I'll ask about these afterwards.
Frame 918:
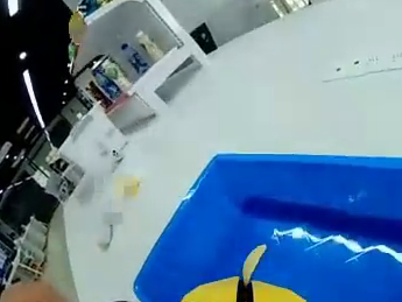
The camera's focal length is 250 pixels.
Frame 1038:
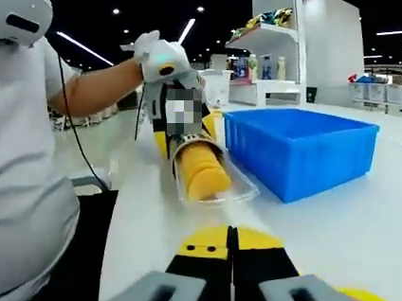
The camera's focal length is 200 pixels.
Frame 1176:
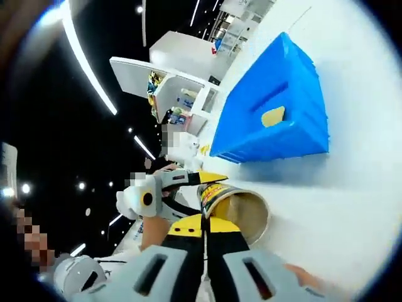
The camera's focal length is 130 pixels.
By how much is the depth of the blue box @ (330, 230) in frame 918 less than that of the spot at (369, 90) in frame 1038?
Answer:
1.636m
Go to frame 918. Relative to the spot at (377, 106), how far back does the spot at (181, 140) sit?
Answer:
approximately 0.374m
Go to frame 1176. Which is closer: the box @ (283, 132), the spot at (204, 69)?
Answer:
the box @ (283, 132)
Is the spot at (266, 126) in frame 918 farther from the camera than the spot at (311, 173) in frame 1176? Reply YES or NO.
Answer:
YES
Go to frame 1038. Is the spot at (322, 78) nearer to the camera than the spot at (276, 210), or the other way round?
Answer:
the spot at (276, 210)
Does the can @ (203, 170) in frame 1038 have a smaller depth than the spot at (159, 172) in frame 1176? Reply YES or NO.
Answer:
YES
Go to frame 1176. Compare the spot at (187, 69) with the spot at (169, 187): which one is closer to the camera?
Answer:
the spot at (169, 187)
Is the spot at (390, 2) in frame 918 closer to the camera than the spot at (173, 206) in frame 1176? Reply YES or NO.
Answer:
NO
